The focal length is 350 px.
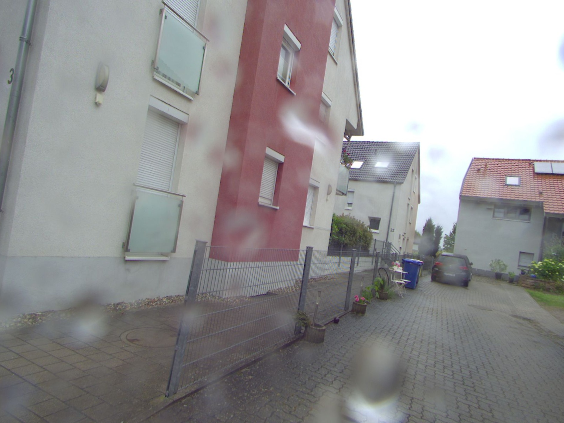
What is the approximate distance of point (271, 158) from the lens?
8271 mm

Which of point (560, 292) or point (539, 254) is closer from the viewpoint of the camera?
point (560, 292)

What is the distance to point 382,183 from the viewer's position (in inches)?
997

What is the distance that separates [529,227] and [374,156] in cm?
1234

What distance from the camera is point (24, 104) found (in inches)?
173

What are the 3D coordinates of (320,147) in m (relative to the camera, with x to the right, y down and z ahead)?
(1.33, -2.09, 11.84)

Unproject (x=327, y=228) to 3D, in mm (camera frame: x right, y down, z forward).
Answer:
(1716, 610, 13083)

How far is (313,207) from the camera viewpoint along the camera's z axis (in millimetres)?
12098

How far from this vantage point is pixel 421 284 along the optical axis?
15130 millimetres

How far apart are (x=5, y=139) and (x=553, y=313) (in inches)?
645

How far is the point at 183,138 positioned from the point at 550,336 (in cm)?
978

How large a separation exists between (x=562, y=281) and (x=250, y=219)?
2075 centimetres

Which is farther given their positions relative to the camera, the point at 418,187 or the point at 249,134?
the point at 418,187

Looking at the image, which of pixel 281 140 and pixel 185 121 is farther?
pixel 281 140

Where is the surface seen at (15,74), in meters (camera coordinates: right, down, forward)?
(-3.36, -1.65, 4.55)

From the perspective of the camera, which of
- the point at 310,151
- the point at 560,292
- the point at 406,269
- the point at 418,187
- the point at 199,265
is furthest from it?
the point at 418,187

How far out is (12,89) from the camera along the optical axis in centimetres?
436

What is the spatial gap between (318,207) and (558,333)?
24.9 ft

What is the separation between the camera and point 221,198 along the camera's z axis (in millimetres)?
7358

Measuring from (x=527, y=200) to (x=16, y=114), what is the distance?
93.8 ft

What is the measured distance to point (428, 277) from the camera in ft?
60.6

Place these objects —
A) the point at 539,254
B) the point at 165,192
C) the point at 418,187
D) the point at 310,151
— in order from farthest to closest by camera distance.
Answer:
the point at 418,187, the point at 539,254, the point at 310,151, the point at 165,192

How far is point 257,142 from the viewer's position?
7.58m
